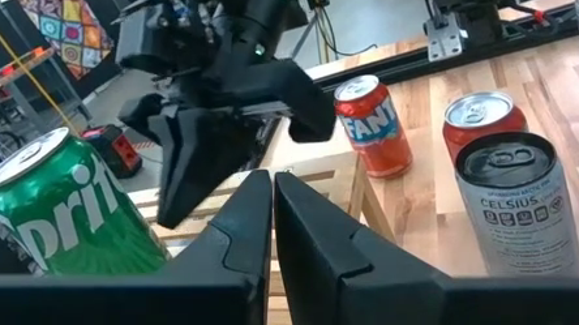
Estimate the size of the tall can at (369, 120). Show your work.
True size ≈ 13.0 cm
Opposite edges: (353, 78), (392, 176)
Size in the image = √((392 - 353)² + (176 - 78)²) = 105 px
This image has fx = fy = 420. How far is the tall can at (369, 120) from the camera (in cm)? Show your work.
Distance = focal length · true size / size in the image = 420 · 13.0 / 105 = 52.0 cm
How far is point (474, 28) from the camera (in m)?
0.659
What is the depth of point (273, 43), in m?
0.330
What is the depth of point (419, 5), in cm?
330.7
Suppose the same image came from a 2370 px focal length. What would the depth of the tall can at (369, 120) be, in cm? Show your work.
Distance = focal length · true size / size in the image = 2370 · 13.0 / 105 = 293.4 cm
